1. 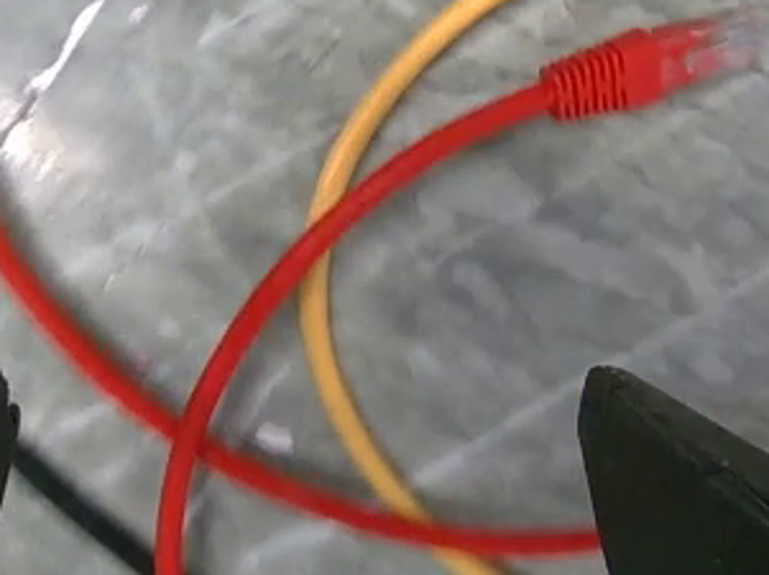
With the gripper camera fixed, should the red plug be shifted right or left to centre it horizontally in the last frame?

left

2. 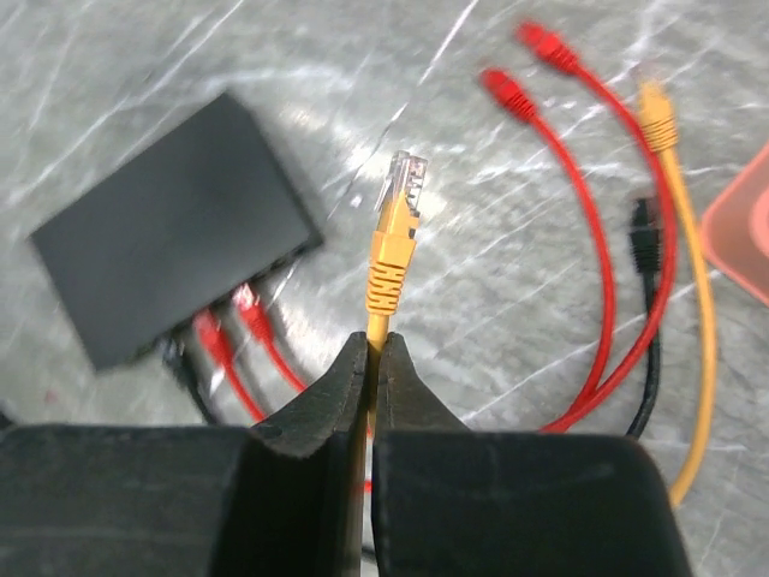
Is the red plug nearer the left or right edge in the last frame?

right

